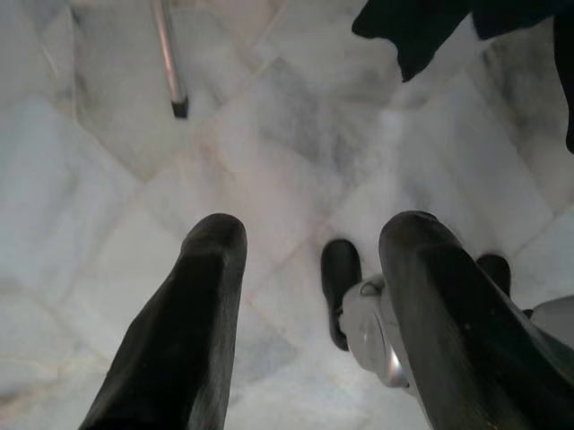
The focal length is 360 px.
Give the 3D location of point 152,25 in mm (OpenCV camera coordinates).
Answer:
(-237, -330, 621)

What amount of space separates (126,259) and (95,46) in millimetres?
379

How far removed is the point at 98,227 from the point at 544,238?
78.8cm

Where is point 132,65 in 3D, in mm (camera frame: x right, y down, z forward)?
(-274, -261, 623)

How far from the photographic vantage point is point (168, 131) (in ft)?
2.060

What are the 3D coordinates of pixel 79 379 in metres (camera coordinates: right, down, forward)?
(-0.381, 0.299, 0.645)

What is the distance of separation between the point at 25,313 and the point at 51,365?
0.105 metres

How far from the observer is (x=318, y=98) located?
62.5 cm

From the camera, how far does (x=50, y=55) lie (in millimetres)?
628

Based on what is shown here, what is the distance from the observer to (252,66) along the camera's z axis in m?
0.624

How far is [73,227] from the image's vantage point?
0.638 metres

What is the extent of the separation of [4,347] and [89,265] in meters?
0.215

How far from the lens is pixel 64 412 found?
64.8cm

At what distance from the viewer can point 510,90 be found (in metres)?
0.617

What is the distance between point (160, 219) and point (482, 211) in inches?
22.30

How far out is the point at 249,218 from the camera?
63.1cm

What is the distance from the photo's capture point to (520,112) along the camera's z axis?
61.8 cm

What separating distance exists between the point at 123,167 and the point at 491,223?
2.144 feet
